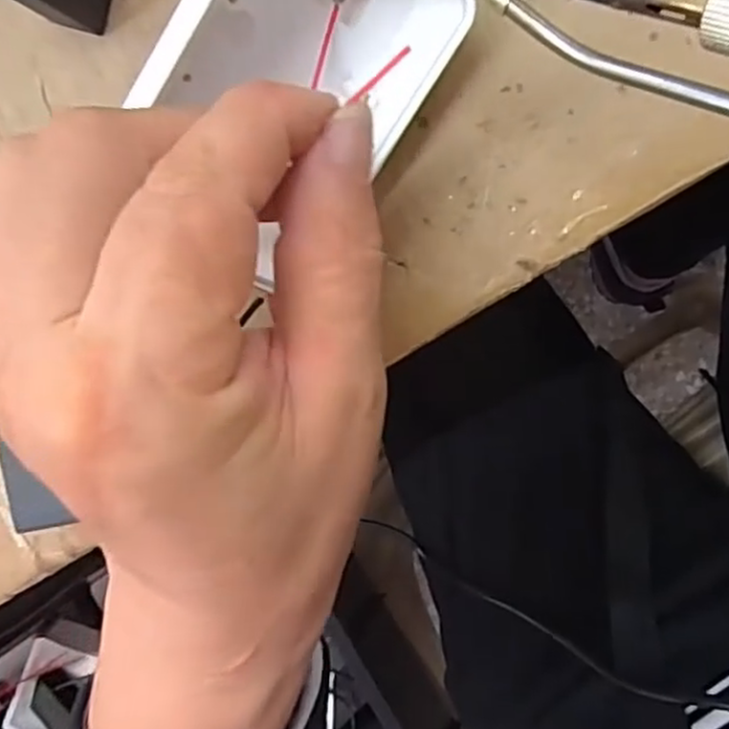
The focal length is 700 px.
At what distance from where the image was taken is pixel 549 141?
7.17 inches

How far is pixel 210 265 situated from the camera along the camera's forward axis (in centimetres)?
11.2

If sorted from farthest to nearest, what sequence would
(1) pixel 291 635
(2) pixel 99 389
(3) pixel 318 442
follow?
(1) pixel 291 635
(3) pixel 318 442
(2) pixel 99 389

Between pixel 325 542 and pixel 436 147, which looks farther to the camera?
pixel 436 147

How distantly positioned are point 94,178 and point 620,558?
1.012ft

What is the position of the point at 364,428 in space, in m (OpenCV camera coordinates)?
(0.001, 0.012, 0.138)

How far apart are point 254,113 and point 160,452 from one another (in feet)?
0.192

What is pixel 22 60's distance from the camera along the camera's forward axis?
22.1 cm

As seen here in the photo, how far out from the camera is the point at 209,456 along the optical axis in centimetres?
11.5

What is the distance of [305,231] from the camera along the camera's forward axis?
0.133 metres

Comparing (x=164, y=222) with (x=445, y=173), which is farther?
(x=445, y=173)

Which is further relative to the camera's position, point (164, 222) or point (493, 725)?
point (493, 725)

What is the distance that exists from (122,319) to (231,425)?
23mm

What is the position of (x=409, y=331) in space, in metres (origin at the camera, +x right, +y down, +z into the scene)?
(0.014, -0.009, 0.195)

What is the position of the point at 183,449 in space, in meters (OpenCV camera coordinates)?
(-0.027, 0.013, 0.112)

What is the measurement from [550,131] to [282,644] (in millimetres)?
141

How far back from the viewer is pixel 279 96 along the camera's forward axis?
0.126 meters

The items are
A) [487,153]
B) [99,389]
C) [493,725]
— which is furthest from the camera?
[493,725]

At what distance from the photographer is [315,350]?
0.433ft

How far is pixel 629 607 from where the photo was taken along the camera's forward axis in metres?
0.329

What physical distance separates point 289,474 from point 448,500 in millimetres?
271

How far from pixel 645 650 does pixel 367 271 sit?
0.264 meters

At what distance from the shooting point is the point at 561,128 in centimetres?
18.1
